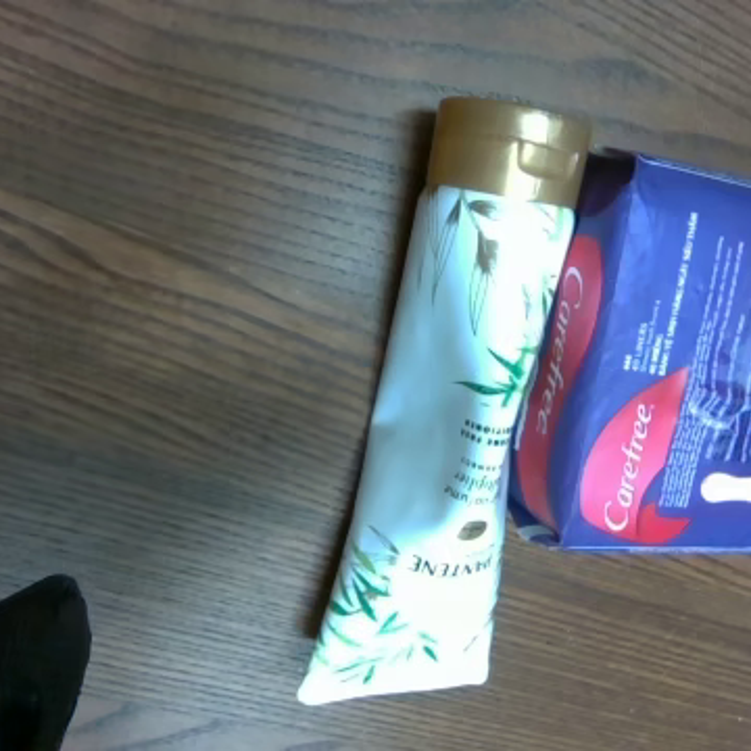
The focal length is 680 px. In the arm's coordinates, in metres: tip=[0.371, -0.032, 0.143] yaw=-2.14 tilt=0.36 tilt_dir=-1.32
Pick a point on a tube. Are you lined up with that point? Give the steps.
Tube: pixel (409, 618)
Going straight down, the gripper lands at: (323, 394)
Gap right in the image: about 0.025 m
Gap up in the image: about -0.072 m
Image right, in the arm's axes = (cos(yaw), sin(yaw)) = (cos(-2.14), sin(-2.14)) = (-0.539, -0.842)
Image up, in the arm's axes = (-sin(yaw), cos(yaw)) = (0.842, -0.539)
Move = gap right * image right + gap up * image up = 0.025 * (-0.539, -0.842) + (-0.072) * (0.842, -0.539) = (-0.074, 0.018) m
New position = tip + move = (0.371, -0.032) + (-0.074, 0.018) = (0.297, -0.014) m
Distance to move = sqrt((-0.074)^2 + 0.018^2) = 0.076 m
Lined up (within 0.02 m)? 0.076 >= 0.02, so no
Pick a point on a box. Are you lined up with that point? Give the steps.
Box: pixel (695, 437)
Going straight down, the gripper lands at: (323, 394)
Gap right in the image: about 0.109 m
Gap up in the image: about -0.006 m
Image right, in the arm's axes = (cos(yaw), sin(yaw)) = (cos(-2.14), sin(-2.14)) = (-0.539, -0.842)
Image up, in the arm's axes = (-sin(yaw), cos(yaw)) = (0.842, -0.539)
Move = gap right * image right + gap up * image up = 0.109 * (-0.539, -0.842) + (-0.006) * (0.842, -0.539) = (-0.064, -0.089) m
New position = tip + move = (0.371, -0.032) + (-0.064, -0.089) = (0.307, -0.121) m
Distance to move = sqrt((-0.064)^2 + (-0.089)^2) = 0.110 m
Lined up (within 0.02 m)? 0.110 >= 0.02, so no
